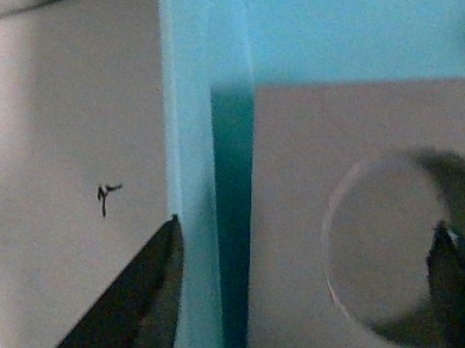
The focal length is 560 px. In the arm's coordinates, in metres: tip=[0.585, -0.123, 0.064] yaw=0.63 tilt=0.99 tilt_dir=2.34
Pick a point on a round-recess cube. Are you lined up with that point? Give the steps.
Round-recess cube: at (412, 129)
Where the gripper would land, going straight down: (312, 272)
Error right in the image ≈ 0.029 m
Error up in the image ≈ 0.036 m
Image right, in the arm's axes = (cos(yaw), sin(yaw)) = (cos(0.63), sin(0.63)) = (0.808, 0.589)
Image up, in the arm's axes = (-sin(yaw), cos(yaw)) = (-0.589, 0.808)
Move = error right × image right + error up × image up = 0.029 × (0.808, 0.589) + 0.036 × (-0.589, 0.808) = (0.002, 0.046) m
New position = tip + move = (0.585, -0.123) + (0.002, 0.046) = (0.587, -0.077) m
Distance to move = √(0.002² + 0.046²) = 0.046 m
Lined up (within 0.02 m)? 0.046 ≥ 0.02, so no
